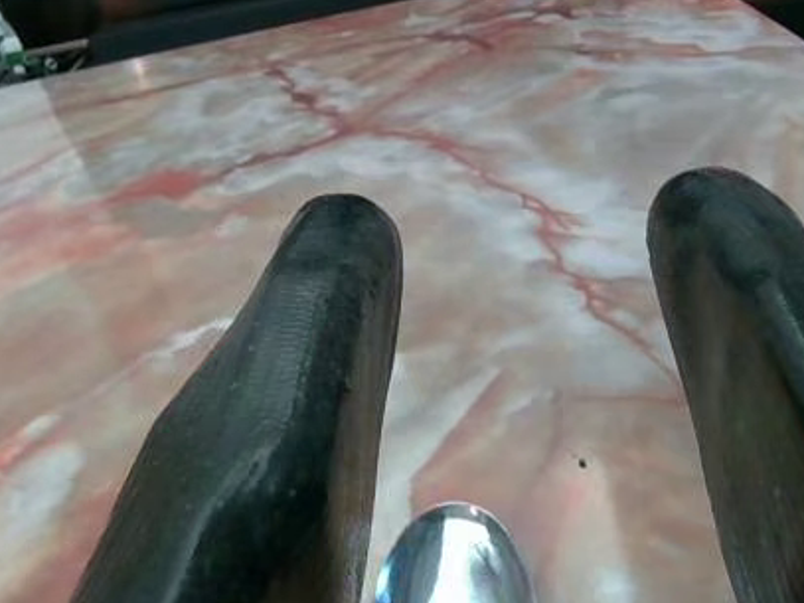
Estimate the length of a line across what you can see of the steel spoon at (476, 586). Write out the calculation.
Real size: about 3.6 cm
Edges: (378, 586), (532, 586)
Size in pixels = 532 - 378 = 154 px
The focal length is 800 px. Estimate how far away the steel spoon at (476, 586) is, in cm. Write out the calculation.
Depth = focal length * real size / size in pixels = 800 * 3.6 / 154 = 18.7 cm
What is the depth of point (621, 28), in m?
0.576
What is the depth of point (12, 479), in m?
0.270
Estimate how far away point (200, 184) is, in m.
0.466
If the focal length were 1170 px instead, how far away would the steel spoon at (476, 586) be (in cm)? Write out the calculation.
Depth = focal length * real size / size in pixels = 1170 * 3.6 / 154 = 27.4 cm
